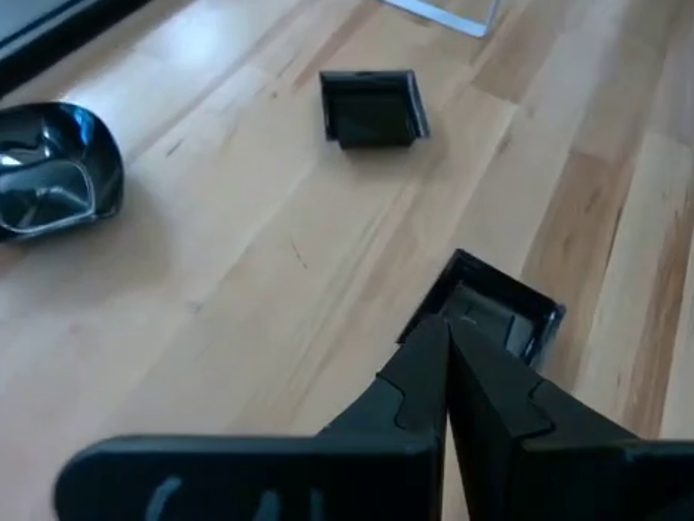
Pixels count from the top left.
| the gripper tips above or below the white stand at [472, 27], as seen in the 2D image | below |
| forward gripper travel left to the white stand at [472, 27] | 0.321 m |
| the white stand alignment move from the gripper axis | right: 0.039 m / up: 0.098 m |
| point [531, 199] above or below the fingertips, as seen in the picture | above |
